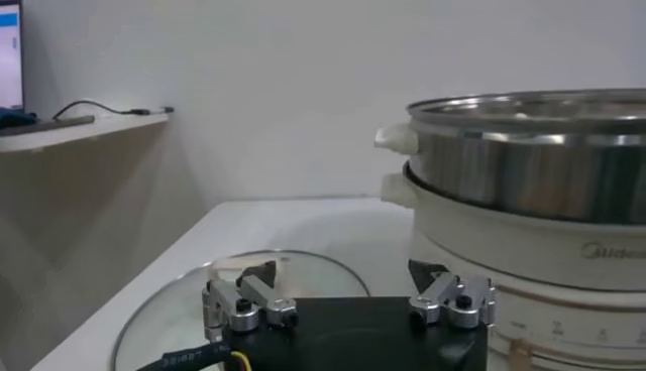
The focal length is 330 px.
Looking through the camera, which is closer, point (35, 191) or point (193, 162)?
point (193, 162)

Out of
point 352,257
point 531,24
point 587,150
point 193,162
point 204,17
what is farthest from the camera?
point 193,162

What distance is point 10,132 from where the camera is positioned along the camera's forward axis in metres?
0.444

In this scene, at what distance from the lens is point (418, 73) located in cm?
65.4

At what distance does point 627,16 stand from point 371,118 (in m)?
0.480

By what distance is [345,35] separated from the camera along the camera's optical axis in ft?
2.117

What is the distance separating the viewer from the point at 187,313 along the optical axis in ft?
1.290

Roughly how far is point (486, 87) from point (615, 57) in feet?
0.752

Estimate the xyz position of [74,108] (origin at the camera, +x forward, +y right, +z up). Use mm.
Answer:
(651, -500, 159)

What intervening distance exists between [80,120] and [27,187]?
429 millimetres

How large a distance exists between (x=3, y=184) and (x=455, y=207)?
1.053 metres

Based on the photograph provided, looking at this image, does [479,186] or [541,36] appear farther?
[541,36]

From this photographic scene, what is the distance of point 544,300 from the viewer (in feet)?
0.858

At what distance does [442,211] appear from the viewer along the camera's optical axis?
0.309 metres

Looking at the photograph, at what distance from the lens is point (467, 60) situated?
0.637 m

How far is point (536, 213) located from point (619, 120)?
77 millimetres

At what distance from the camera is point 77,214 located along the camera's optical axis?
2.693 ft

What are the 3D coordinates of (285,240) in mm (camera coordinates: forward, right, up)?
(561, -69, -87)

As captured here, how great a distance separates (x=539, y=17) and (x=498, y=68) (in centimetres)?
10.6

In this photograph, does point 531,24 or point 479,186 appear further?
point 531,24

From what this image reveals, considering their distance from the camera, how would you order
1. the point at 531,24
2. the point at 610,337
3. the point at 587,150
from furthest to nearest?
the point at 531,24 > the point at 610,337 > the point at 587,150

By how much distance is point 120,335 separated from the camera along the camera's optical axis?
1.171 feet

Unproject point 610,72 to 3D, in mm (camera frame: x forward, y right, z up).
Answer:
(618, 535, 219)
